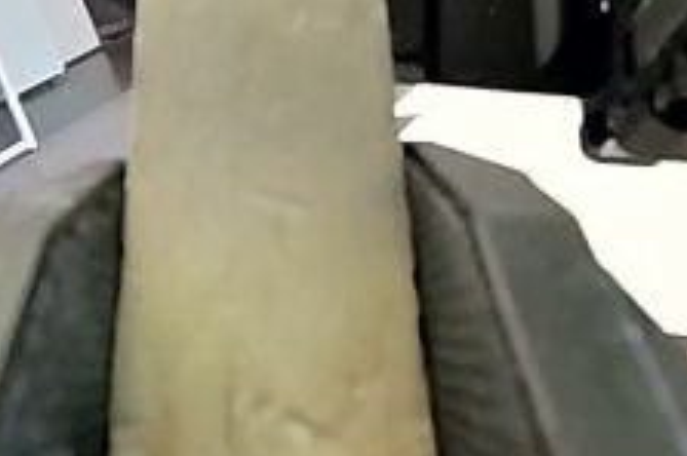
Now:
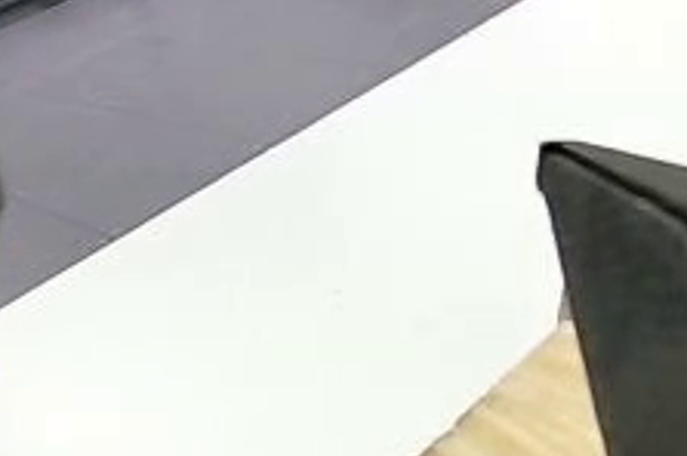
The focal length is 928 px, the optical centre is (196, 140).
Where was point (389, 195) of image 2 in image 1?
out of view
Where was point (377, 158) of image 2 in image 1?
out of view
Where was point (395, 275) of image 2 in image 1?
out of view
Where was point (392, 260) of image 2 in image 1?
out of view
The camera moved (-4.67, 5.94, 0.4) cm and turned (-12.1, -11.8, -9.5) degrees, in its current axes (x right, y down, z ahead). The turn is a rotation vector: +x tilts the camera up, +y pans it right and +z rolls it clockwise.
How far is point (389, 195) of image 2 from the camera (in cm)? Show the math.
Same point in image 1: out of view, so can't triangulate
Depth by eye ~ 46.1 cm
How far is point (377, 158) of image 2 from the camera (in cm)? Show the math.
Same point in image 1: out of view, so can't triangulate
Depth by eye ~ 49.6 cm
